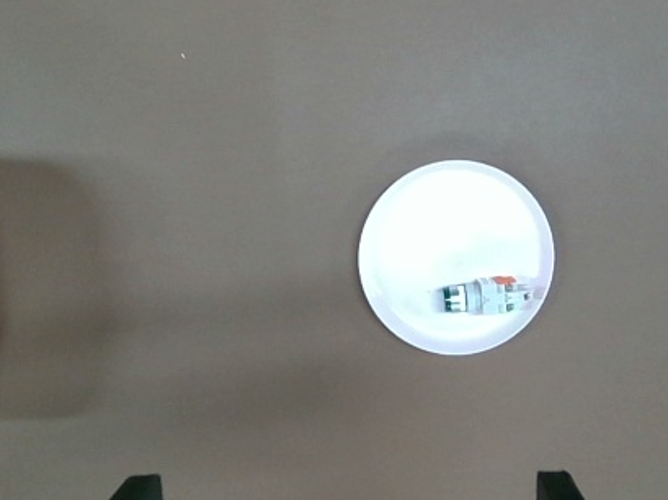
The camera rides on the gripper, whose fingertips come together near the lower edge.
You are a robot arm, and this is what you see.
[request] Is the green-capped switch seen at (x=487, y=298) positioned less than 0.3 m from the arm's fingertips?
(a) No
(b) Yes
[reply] a
